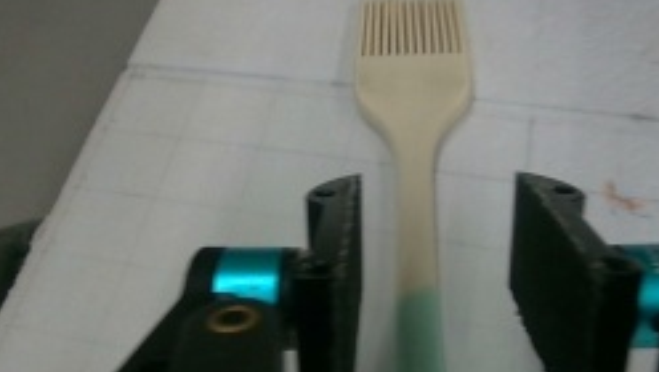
Input: Compare the small pastry brush seen at (413, 205) with the spot at (333, 370): which one is closer to the camera?
Output: The spot at (333, 370) is nearer the lens.
Input: What's the z-distance of the spot at (232, 19) from the camera (centimeters)?
Output: Around 19.3 centimeters.
Input: Which is the closer of the two, the spot at (301, 219) or the spot at (62, 3)?
Output: The spot at (301, 219) is closer to the camera.
